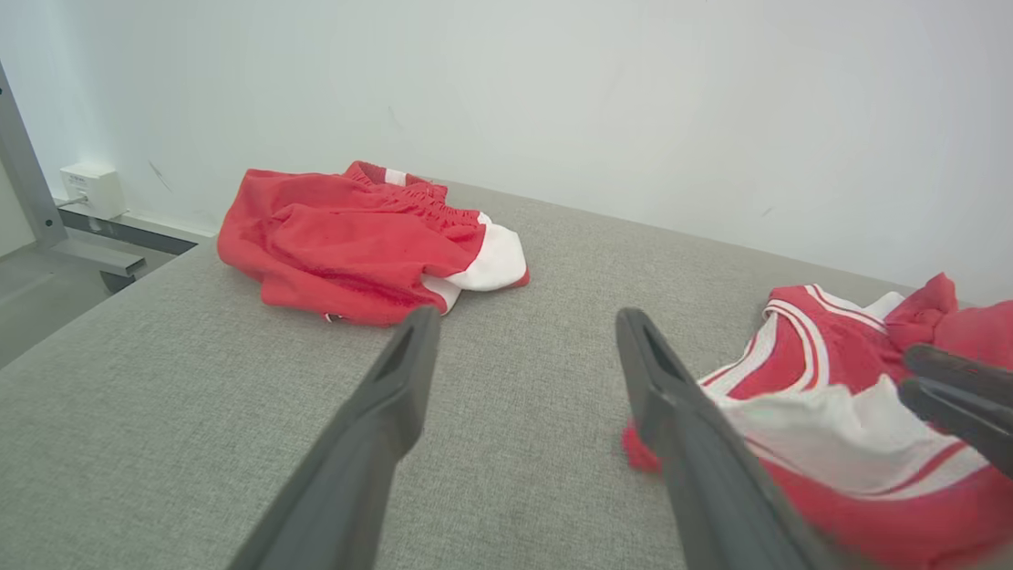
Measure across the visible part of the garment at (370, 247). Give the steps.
Actual size ≈ 21.7 cm
Edges: (228, 213), (525, 284)
Apparent size = √((525 - 228)² + (284 - 213)²) = 305 px
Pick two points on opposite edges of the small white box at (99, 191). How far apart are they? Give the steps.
Actual size ≈ 10.3 cm
Edges: (66, 191), (120, 191)
Apparent size = 120 - 66 = 54 px
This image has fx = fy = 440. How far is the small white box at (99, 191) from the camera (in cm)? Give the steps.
Distance = focal length · actual size / apparent size = 440 · 10.3 / 54 = 83.9 cm
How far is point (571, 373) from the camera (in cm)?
26.2
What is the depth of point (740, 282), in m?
0.39
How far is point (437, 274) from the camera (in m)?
0.27
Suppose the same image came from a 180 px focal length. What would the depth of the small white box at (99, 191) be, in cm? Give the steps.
Distance = focal length · actual size / apparent size = 180 · 10.3 / 54 = 34.3 cm
